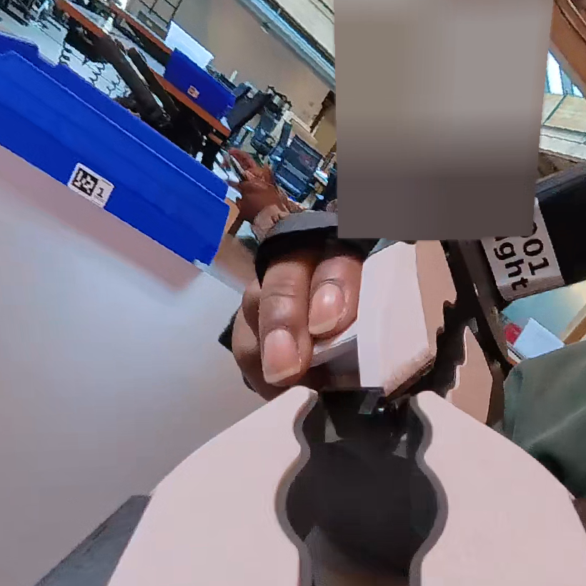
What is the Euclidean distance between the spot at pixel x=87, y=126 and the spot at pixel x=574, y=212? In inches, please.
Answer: about 23.2in
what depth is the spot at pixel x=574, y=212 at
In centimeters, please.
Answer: about 23.1cm
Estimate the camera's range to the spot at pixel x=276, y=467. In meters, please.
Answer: about 0.097m
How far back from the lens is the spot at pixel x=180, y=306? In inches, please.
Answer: about 21.6in
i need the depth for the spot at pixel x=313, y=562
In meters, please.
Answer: about 0.301m
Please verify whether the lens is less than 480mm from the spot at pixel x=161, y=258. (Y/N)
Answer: N
